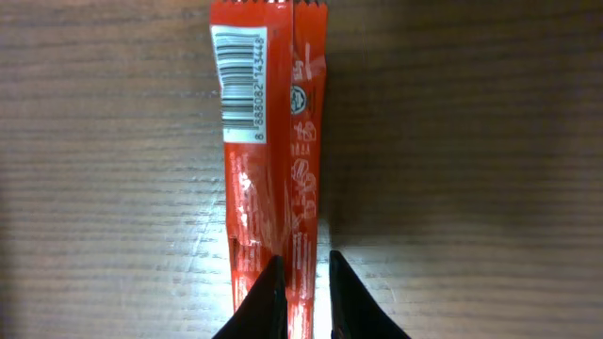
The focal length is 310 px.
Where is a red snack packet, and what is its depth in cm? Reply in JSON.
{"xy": [268, 51], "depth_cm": 8.5}
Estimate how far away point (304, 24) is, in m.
0.086
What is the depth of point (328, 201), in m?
0.102
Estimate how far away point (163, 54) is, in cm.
9.6
